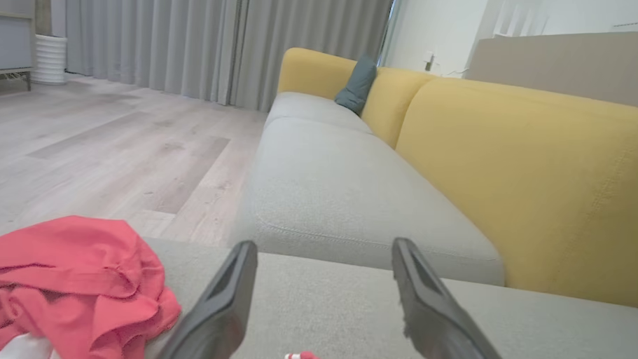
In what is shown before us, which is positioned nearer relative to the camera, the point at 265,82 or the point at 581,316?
the point at 581,316

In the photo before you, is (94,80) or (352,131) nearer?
(352,131)

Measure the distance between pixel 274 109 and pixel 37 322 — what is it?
6.016ft

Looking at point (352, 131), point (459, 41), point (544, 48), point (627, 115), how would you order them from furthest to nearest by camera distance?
point (459, 41) → point (352, 131) → point (544, 48) → point (627, 115)

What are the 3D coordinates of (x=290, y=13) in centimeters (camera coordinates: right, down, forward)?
(-26.9, -158.9, 349.2)

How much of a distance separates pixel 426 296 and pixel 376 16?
3.88 meters

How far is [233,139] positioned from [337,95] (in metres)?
0.82

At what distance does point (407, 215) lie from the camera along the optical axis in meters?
0.72

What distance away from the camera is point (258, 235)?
61.5cm

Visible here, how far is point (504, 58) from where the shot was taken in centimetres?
151.8

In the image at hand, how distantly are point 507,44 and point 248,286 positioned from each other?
1.76 metres

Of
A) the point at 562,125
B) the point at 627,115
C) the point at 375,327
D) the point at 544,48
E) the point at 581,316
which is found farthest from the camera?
the point at 544,48

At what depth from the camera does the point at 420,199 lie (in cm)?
84.2

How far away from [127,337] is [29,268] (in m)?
0.10

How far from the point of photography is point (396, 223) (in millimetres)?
691

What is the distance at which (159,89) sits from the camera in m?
3.58

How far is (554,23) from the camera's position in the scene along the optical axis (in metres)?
1.63

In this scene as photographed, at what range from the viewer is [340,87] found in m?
2.75

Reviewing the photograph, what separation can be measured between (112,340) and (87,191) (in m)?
1.27

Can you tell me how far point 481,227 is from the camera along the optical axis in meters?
0.86

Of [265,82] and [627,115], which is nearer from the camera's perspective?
[627,115]

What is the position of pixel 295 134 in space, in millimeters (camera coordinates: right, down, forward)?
(-81, -158, 1243)

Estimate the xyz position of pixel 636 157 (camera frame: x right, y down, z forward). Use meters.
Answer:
(0.547, -0.040, 0.573)
